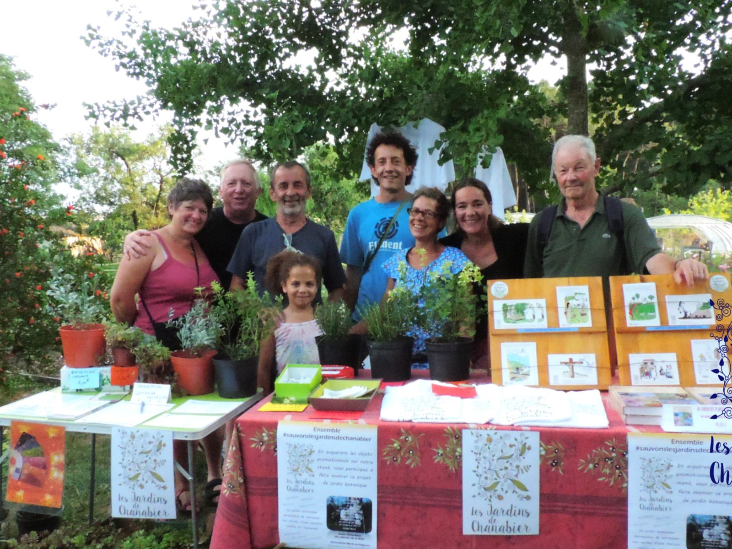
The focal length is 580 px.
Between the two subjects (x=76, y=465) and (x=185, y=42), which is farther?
(x=76, y=465)

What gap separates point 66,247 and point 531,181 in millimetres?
3948

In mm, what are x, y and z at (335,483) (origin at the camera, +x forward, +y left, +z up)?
(1784, 95, -646)

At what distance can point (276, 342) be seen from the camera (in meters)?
2.35

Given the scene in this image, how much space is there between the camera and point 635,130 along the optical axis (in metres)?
2.96

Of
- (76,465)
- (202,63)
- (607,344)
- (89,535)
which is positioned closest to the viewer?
(607,344)

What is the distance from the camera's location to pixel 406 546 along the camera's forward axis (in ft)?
5.76

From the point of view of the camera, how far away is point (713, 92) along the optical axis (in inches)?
112

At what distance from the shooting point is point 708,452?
1592 millimetres

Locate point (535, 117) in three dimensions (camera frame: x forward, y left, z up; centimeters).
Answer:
(330, -98, 91)

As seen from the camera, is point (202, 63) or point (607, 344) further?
point (202, 63)

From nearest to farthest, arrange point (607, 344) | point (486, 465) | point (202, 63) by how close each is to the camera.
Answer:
1. point (486, 465)
2. point (607, 344)
3. point (202, 63)

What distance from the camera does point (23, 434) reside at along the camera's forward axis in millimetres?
2116

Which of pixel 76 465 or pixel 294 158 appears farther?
pixel 76 465

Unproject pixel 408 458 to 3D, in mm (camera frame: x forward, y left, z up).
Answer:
(1752, -130, -561)

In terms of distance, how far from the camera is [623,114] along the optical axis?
3075 millimetres

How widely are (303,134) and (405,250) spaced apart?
86 cm

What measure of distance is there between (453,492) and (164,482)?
0.95m

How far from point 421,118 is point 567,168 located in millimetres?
953

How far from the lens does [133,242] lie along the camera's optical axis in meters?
2.51

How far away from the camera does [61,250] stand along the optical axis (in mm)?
4846

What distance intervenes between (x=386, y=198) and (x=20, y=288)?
328 cm

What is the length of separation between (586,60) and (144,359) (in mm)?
2588
